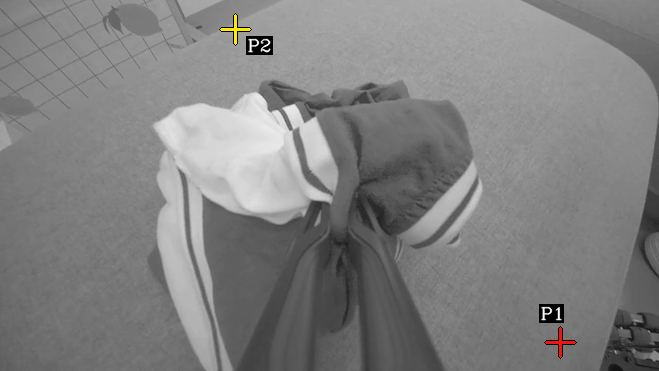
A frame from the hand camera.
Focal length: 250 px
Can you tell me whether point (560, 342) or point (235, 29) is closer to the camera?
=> point (560, 342)
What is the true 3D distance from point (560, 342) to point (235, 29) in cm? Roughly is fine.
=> 45 centimeters
